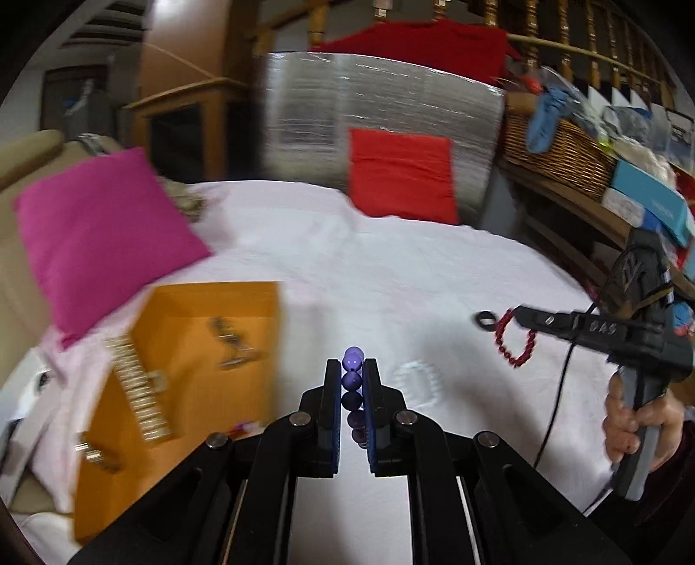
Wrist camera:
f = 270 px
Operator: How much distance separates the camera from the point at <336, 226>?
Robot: 0.623m.
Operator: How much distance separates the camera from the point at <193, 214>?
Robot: 0.558m.
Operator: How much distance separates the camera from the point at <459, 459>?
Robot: 0.063m.
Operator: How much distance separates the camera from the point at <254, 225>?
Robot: 0.609m.
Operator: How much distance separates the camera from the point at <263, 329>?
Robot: 0.343m.
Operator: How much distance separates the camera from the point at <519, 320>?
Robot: 0.210m.
